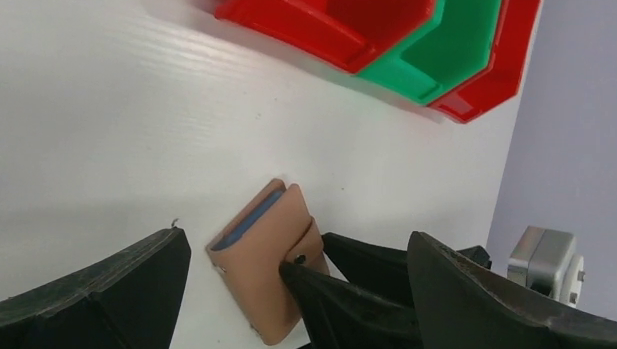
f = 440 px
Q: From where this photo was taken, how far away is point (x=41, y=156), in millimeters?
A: 185 millimeters
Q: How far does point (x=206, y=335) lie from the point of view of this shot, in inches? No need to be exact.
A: 11 inches
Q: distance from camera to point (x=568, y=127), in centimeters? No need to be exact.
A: 76 centimeters
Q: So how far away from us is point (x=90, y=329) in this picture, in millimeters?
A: 84 millimeters
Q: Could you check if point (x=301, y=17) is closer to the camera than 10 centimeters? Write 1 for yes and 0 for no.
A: 0
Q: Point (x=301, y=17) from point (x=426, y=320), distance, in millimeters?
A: 170 millimeters
